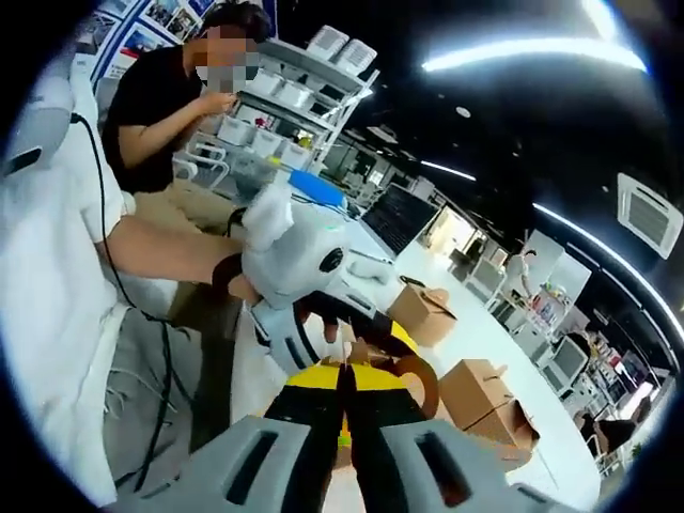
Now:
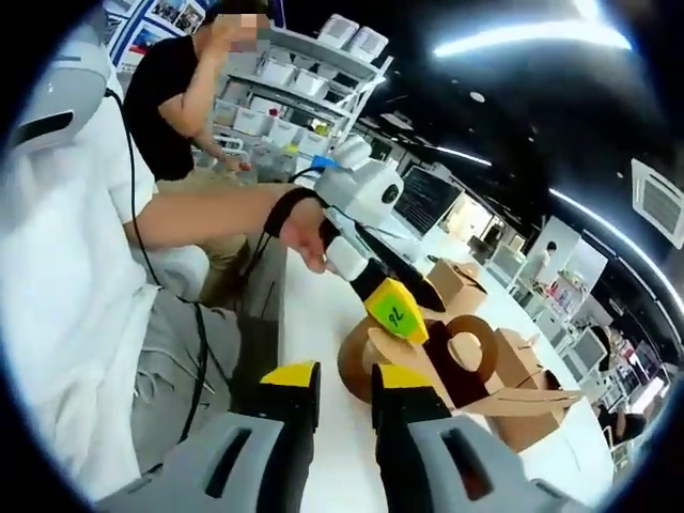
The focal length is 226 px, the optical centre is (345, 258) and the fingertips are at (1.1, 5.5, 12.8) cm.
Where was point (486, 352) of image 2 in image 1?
[431, 393]
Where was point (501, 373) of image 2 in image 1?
[455, 410]
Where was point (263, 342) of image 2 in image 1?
[223, 363]
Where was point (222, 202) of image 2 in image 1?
[182, 243]
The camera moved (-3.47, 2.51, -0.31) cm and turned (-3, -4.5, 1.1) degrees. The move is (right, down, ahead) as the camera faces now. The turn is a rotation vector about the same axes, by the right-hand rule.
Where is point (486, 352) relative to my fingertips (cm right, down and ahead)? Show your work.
In image 1: (431, 393)
Lens distortion: too large to triangulate
Depth by eye ≈ 15.5 cm
Right of the camera ≈ 12.2 cm
Down from the camera ≈ 8.2 cm
From the fingertips = (right, down, depth) − fingertips = (12.2, 8.2, 15.5) − (1.1, 5.5, 12.8) = (11.1, 2.7, 2.7) cm
Is that point where the fingertips would close? no
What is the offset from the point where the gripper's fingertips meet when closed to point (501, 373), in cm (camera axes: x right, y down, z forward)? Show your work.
In image 1: (455, 410)
Lens distortion: too large to triangulate
Depth by eye ≈ 23.3 cm
Right of the camera ≈ 22.3 cm
Down from the camera ≈ 16.5 cm
From the fingertips = (right, down, depth) − fingertips = (22.3, 16.5, 23.3) − (1.1, 5.5, 12.8) = (21.2, 11.0, 10.5) cm
Is that point where the fingertips would close? no
